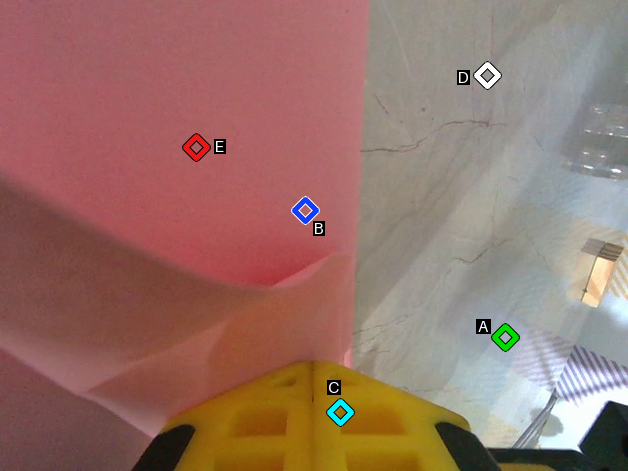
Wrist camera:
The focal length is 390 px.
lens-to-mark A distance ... 222 mm
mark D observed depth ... 105 mm
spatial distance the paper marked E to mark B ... 26 mm
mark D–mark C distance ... 95 mm
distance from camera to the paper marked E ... 55 mm
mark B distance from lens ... 74 mm
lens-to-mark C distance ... 68 mm
